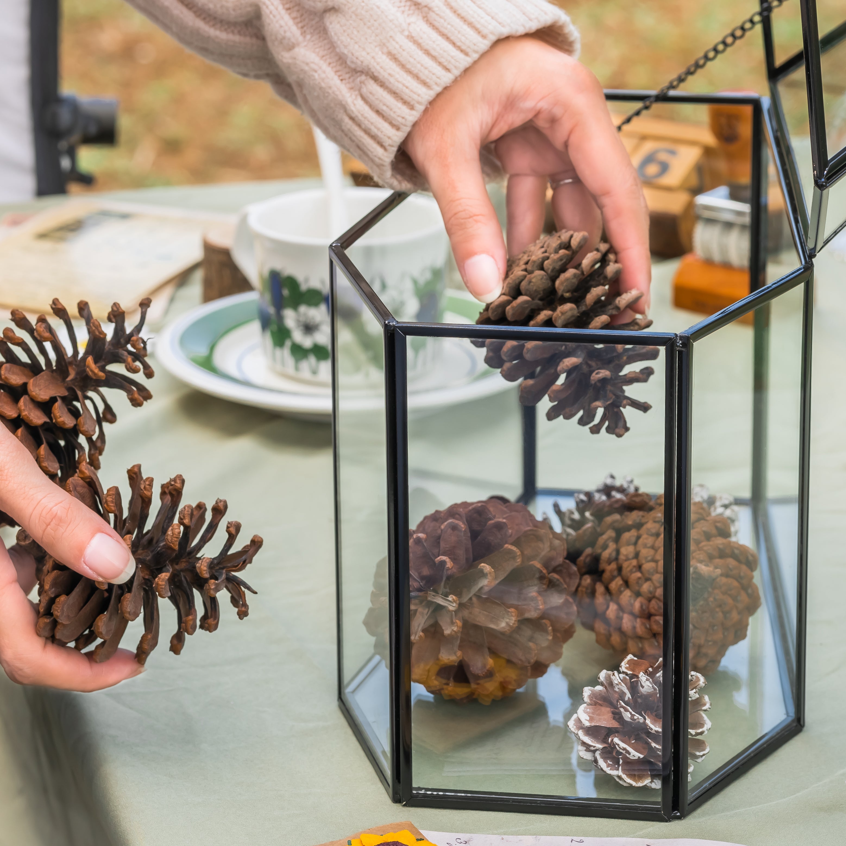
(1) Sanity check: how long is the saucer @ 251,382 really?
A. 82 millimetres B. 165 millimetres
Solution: B.
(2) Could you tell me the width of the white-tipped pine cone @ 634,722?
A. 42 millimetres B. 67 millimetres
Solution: A.
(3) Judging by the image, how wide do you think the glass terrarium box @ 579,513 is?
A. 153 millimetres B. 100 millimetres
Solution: A.
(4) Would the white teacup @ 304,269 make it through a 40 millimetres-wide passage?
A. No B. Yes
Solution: A.
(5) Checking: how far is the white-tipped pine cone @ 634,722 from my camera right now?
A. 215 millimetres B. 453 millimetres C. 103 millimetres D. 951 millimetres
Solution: B.
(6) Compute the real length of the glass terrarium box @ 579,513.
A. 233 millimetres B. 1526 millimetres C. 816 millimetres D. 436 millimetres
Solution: A.
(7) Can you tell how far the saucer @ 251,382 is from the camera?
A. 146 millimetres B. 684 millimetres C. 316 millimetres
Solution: B.
